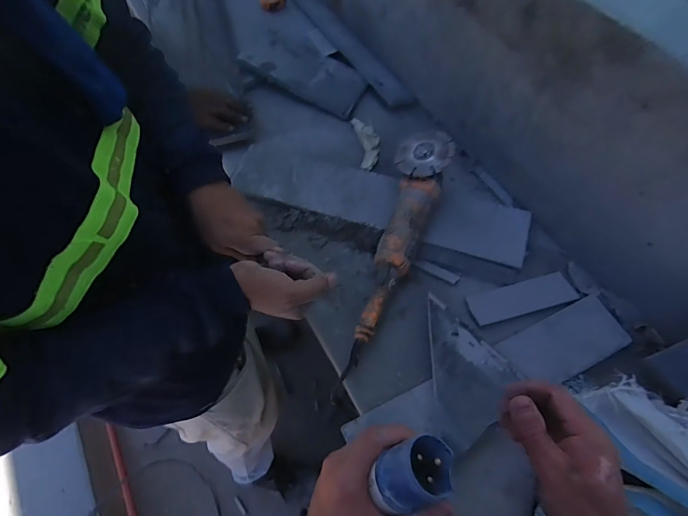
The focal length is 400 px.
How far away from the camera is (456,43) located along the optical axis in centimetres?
72.8

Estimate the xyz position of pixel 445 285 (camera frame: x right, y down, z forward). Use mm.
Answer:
(182, 50, 719)

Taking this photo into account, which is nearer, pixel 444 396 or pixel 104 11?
pixel 104 11

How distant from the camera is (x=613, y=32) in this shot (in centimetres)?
49.5

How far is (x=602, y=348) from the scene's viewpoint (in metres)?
0.636

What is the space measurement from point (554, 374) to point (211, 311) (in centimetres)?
50.5

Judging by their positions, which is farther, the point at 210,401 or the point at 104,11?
the point at 210,401

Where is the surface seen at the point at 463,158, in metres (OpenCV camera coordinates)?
(0.252, -0.209, 0.848)

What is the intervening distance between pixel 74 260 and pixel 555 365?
2.101 ft

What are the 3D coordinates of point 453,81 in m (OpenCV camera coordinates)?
(0.212, -0.341, 0.779)

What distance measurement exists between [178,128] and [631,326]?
0.748 metres

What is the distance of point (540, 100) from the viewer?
639 mm

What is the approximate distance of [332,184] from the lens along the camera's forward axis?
82.7 centimetres

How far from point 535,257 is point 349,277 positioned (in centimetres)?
33.6

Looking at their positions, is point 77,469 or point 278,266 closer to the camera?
point 278,266

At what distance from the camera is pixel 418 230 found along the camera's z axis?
70.7 cm

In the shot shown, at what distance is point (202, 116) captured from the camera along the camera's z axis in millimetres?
817

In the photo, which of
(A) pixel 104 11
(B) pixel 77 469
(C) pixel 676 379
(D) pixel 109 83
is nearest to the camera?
(D) pixel 109 83

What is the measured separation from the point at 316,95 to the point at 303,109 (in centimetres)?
4.4

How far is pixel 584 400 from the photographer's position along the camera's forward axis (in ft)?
1.721

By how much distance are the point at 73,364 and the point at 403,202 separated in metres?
0.525

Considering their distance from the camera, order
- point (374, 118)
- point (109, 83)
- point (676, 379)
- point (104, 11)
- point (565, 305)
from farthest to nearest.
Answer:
point (374, 118)
point (565, 305)
point (676, 379)
point (104, 11)
point (109, 83)

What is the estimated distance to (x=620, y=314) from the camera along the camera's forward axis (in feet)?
2.174
